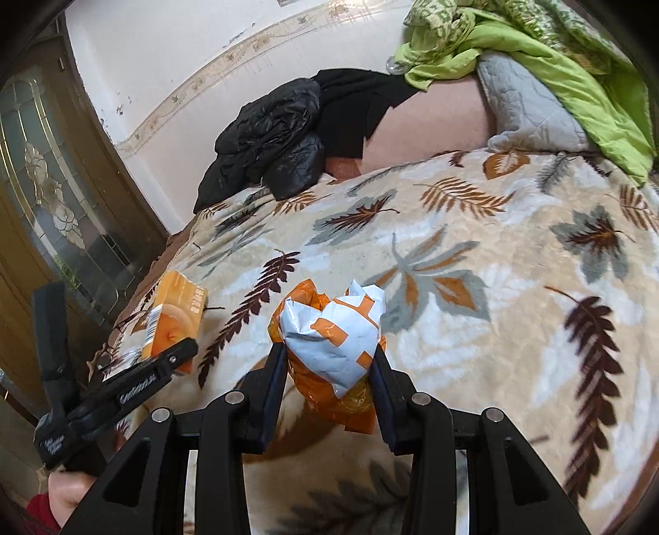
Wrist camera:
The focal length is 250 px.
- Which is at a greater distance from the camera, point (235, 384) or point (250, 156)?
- Point (250, 156)
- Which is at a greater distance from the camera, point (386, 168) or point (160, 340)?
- Point (386, 168)
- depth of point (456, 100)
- Approximately 445 mm
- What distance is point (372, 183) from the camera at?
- Approximately 489 mm
